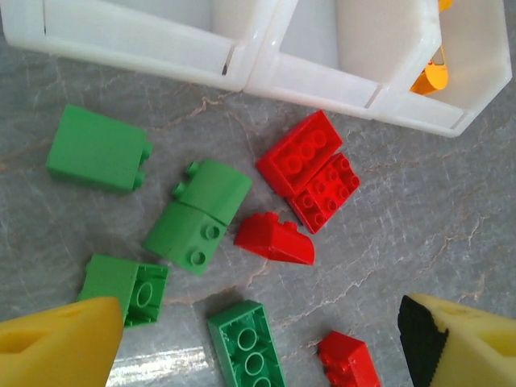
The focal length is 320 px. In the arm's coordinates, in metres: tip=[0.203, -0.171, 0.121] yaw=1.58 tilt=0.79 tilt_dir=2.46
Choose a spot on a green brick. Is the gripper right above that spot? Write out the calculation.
Green brick: pixel (131, 281)
Where the gripper would land: (164, 276)
Error right in the picture ≈ -0.021 m
Error up in the picture ≈ 0.001 m
Picture right, in the arm's axes = (cos(yaw), sin(yaw)) = (cos(1.58), sin(1.58)) = (-0.009, 1.000)
Picture up, in the arm's axes = (-sin(yaw), cos(yaw)) = (-1.000, -0.009)
Move = error right · picture right + error up · picture up = -0.021 · (-0.009, 1.000) + 0.001 · (-1.000, -0.009) = (-0.001, -0.021) m
Target = tip + move = (0.203, -0.171) + (-0.001, -0.021) = (0.202, -0.192) m
Length of the move = √((-0.001)² + (-0.021)²) = 0.021 m
Lined up (within 0.02 m)? 0.021 ≥ 0.02, so no
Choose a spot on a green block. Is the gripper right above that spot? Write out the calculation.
Green block: pixel (240, 330)
Where the gripper would land: (164, 276)
Error right in the picture ≈ 0.043 m
Error up in the picture ≈ -0.033 m
Picture right, in the arm's axes = (cos(yaw), sin(yaw)) = (cos(1.58), sin(1.58)) = (-0.009, 1.000)
Picture up, in the arm's axes = (-sin(yaw), cos(yaw)) = (-1.000, -0.009)
Move = error right · picture right + error up · picture up = 0.043 · (-0.009, 1.000) + (-0.033) · (-1.000, -0.009) = (0.033, 0.043) m
Target = tip + move = (0.203, -0.171) + (0.033, 0.043) = (0.236, -0.128) m
Length of the move = √(0.033² + 0.043²) = 0.054 m
Lined up (within 0.02 m)? 0.054 ≥ 0.02, so no
